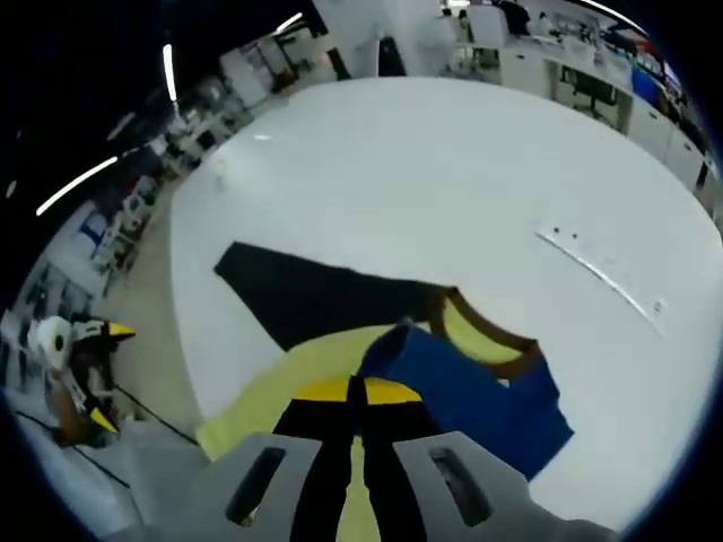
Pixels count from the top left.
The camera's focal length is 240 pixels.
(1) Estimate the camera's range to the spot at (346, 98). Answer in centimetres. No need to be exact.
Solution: Estimated at 81 centimetres.
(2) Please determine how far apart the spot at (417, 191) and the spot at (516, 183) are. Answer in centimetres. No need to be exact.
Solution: approx 18 centimetres
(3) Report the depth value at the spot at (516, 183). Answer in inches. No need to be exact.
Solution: It's roughly 13 inches from the lens.
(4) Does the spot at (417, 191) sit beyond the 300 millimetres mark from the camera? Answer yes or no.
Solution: yes
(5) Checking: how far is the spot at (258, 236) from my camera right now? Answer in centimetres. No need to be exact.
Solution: The camera is 47 centimetres from the spot at (258, 236).
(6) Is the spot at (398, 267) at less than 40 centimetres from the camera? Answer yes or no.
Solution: yes
